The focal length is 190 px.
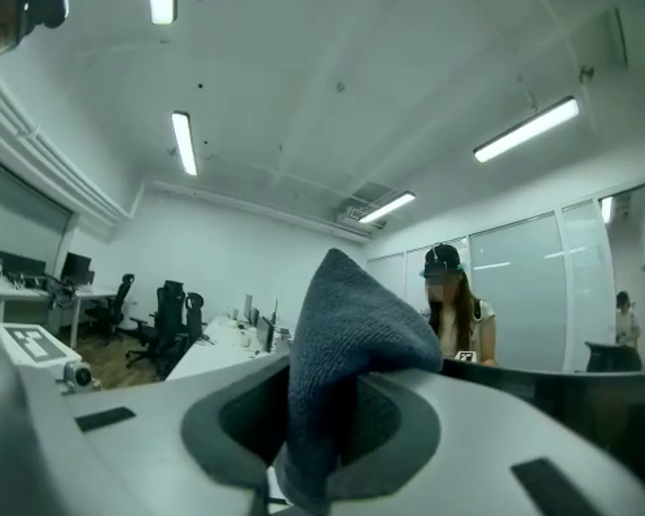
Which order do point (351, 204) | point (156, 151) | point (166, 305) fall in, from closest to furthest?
point (166, 305), point (156, 151), point (351, 204)

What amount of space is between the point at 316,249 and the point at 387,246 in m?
1.512

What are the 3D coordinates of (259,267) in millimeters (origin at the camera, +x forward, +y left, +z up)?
(3677, 1216, -190)

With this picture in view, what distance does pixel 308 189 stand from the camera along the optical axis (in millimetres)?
3943

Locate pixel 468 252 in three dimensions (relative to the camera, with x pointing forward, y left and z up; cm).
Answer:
(239.5, -202.4, 7.7)

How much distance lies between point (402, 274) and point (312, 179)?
245.4 centimetres

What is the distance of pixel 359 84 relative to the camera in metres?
1.794

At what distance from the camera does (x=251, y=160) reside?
10.222 feet

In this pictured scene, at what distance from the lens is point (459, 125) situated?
2.063m

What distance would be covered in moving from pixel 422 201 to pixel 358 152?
1.451 meters

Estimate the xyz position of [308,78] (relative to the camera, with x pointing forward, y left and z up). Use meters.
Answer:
(1.742, 0.128, 2.021)

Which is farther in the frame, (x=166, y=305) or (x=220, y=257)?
(x=220, y=257)

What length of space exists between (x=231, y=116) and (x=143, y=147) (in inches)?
77.03

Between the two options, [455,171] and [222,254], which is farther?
[222,254]

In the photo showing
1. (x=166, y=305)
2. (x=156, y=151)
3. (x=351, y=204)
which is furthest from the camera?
(x=351, y=204)

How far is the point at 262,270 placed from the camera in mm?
3691

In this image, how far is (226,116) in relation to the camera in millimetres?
2189

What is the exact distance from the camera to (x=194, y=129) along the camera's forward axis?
2.333 metres

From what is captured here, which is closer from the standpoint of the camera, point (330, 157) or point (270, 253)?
point (330, 157)

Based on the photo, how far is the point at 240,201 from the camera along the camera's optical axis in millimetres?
3420

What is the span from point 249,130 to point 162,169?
2.276m

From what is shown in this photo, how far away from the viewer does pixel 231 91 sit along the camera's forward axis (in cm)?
183.0

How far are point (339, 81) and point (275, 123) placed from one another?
1.079 m
